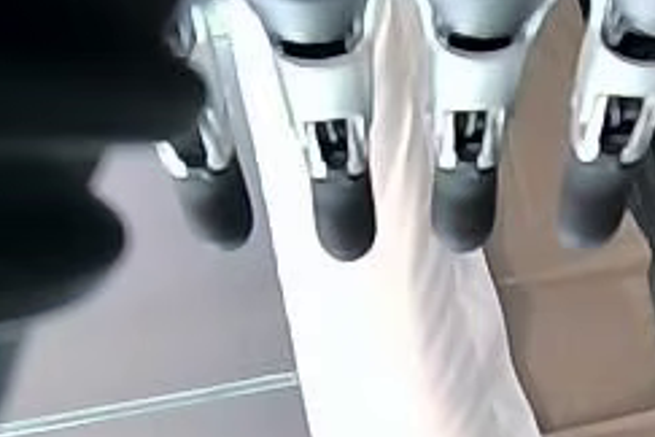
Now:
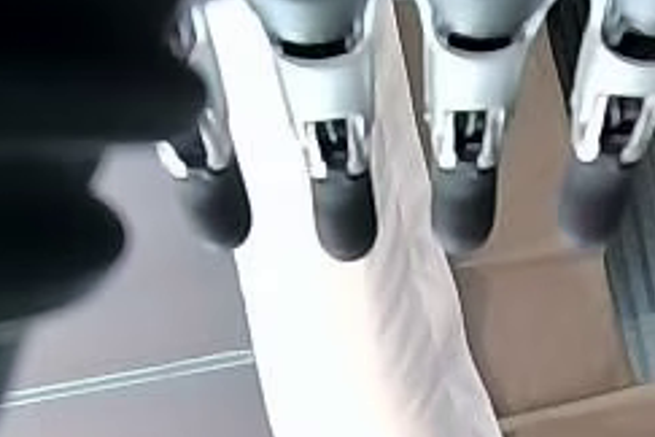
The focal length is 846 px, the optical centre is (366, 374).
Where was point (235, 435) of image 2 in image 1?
out of view
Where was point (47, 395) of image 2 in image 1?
[95, 415]
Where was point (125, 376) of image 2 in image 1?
[170, 396]
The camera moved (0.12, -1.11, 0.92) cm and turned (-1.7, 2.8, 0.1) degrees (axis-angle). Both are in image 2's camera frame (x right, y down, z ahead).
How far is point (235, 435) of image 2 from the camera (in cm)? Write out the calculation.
In image 1: out of view, so can't triangulate
Depth ≈ 218.8 cm
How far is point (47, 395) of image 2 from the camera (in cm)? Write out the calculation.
In image 1: (95, 415)
Lens distortion: small
With the camera's turn undone = (95, 415) rotated by (1.7, -2.8, -0.1) degrees = (49, 391)
Parallax in y = 391 − 395 = -4 px, too small to triangulate
Depth ≈ 207.4 cm
